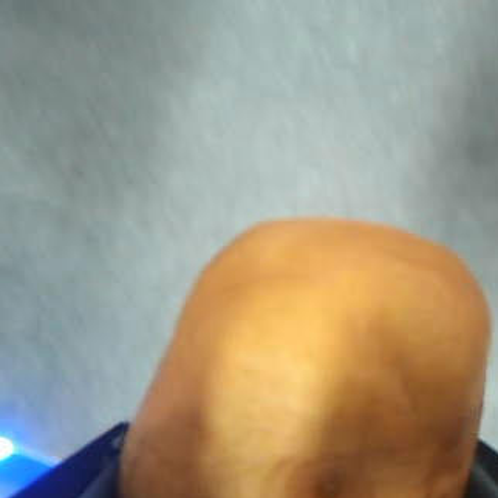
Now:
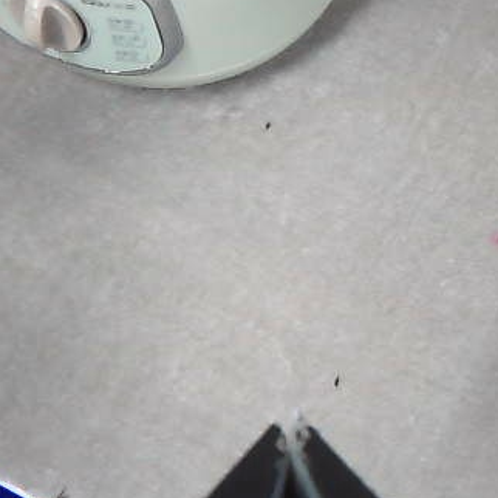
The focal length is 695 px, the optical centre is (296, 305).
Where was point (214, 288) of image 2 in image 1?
[273, 180]
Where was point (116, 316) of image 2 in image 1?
[153, 244]
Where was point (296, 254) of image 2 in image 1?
[381, 104]
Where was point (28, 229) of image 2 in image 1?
[7, 144]
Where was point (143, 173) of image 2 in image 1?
[136, 24]
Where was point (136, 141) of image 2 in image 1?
out of view
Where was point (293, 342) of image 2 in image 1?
hidden
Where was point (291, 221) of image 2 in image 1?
[366, 53]
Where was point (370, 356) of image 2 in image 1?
out of view
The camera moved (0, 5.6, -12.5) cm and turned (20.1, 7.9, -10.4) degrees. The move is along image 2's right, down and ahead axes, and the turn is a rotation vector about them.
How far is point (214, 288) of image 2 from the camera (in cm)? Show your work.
Same point in image 1: (273, 180)
Lens distortion: small
With the camera's turn undone = (273, 180) rotated by (-20.1, -7.9, 10.4) degrees = (177, 414)
Disparity in y = 414 − 288 = 126 px
Pixels from centre = 414 − 305 = 109 px
Depth = (focal length × move down − pixels from centre × move ahead) ÷ disparity = (695 × 5.6 − 109 × (-12.5)) ÷ 126 = (3892 − (-1362.5)) ÷ 126 = 5254.5 ÷ 126 = 41.7 cm
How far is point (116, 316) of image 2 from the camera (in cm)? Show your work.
Same point in image 1: (153, 244)
Lens distortion: small
With the camera's turn undone = (153, 244) rotated by (-20.1, -7.9, 10.4) degrees = (35, 457)
Disparity in y = 457 − 316 = 141 px
Pixels from centre = 457 − 305 = 152 px
Depth = (focal length × move down − pixels from centre × move ahead) ÷ disparity = (695 × 5.6 − 152 × (-12.5)) ÷ 141 = (3892 − (-1900)) ÷ 141 = 5792 ÷ 141 = 41.1 cm
